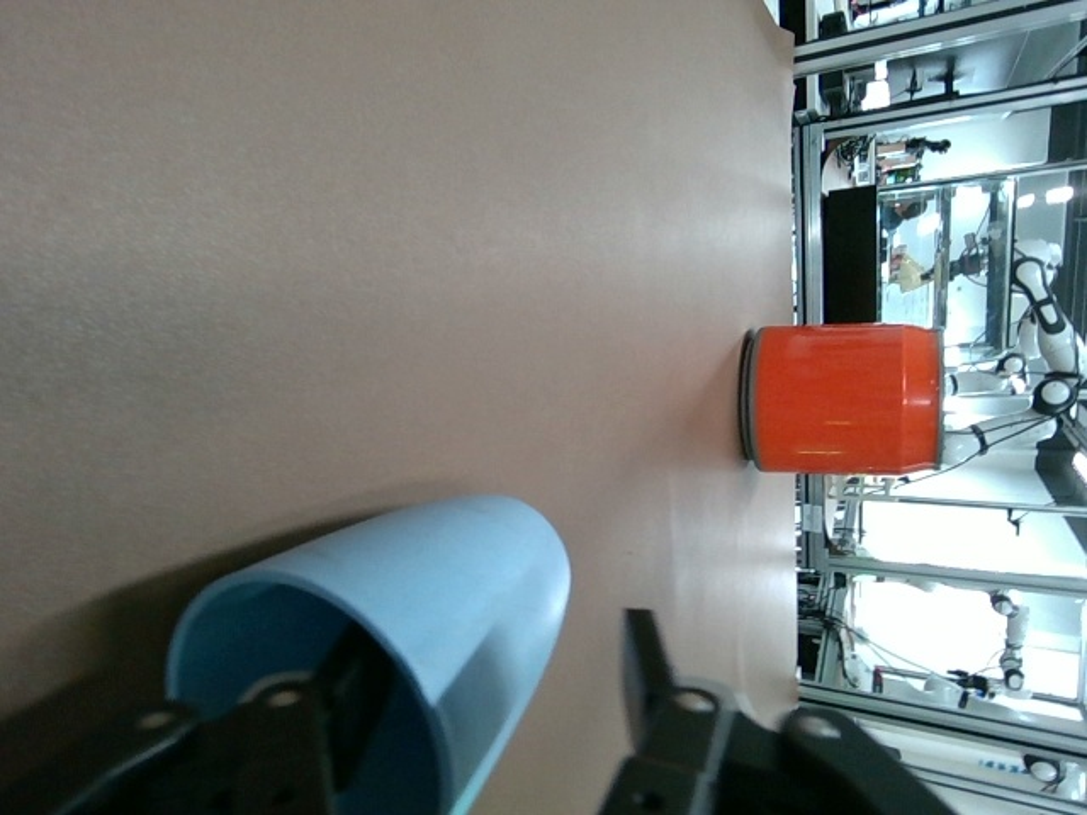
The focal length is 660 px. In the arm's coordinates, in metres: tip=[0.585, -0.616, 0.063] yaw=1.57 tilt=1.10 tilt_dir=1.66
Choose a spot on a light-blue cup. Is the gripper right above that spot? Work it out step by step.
Light-blue cup: pixel (459, 584)
Going straight down, the gripper lands at: (507, 663)
Gap right in the picture: about -0.011 m
Gap up in the picture: about 0.022 m
Picture right, in the arm's axes = (cos(yaw), sin(yaw)) = (cos(1.57), sin(1.57)) = (0.001, 1.000)
Picture up, in the arm's axes = (-sin(yaw), cos(yaw)) = (-1.000, 0.001)
Move = gap right * picture right + gap up * picture up = -0.011 * (0.001, 1.000) + 0.022 * (-1.000, 0.001) = (-0.022, -0.011) m
New position = tip + move = (0.585, -0.616) + (-0.022, -0.011) = (0.563, -0.627) m
Length of the move = sqrt((-0.022)^2 + (-0.011)^2) = 0.025 m
Lined up (within 0.02 m)? 0.025 >= 0.02, so no
